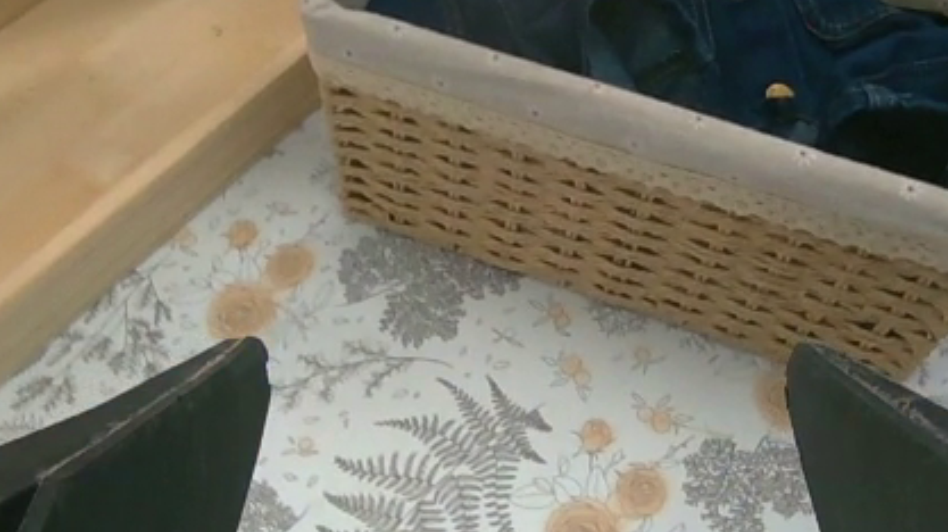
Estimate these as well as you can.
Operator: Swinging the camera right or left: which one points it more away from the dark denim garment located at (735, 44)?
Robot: Left
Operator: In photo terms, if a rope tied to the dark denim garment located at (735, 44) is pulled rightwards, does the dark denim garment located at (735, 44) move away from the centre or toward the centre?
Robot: Away from the centre
